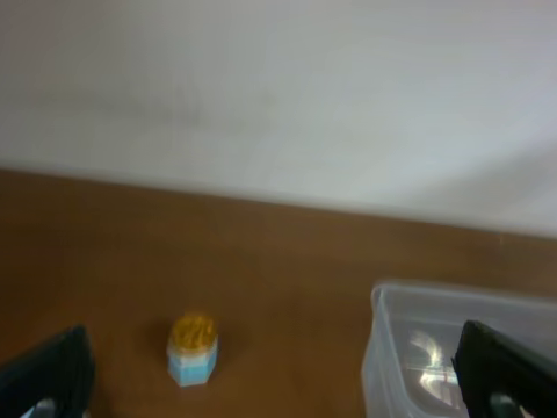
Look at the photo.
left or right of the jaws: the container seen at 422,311 right
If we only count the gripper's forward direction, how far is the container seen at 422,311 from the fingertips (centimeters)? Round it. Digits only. 20
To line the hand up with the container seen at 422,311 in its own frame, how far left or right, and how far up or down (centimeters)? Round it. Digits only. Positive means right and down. 13, 16
